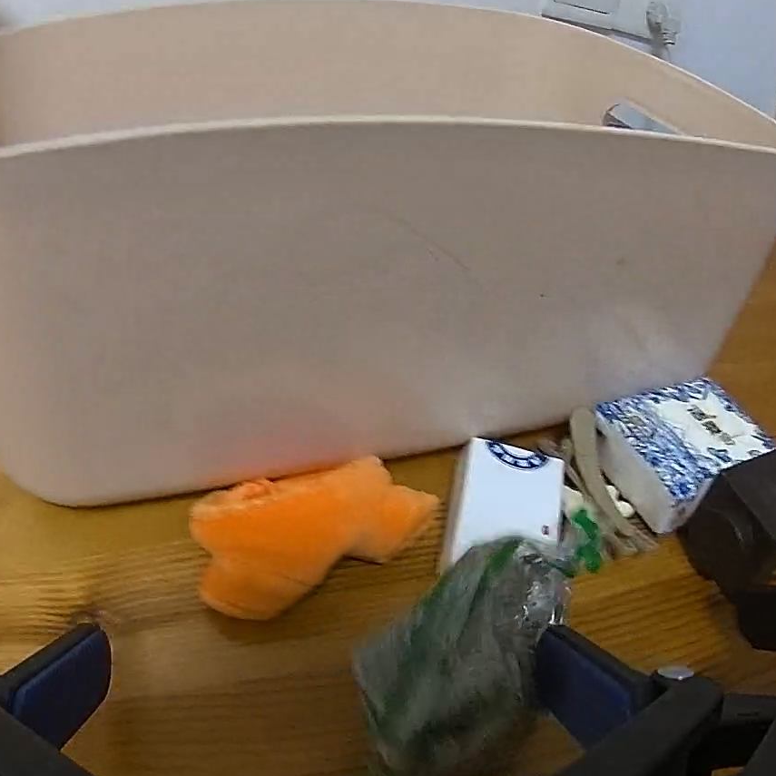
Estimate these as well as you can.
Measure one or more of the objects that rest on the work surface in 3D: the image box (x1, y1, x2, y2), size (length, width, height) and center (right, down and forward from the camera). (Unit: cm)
orange plush toy: [190, 457, 438, 620]; [6.2, 3.1, 2.6]; [-2.1, 3.9, 17.4] cm
beige cord: [569, 408, 655, 553]; [4.5, 1.3, 1.9]; [6.9, 2.9, 20.7] cm

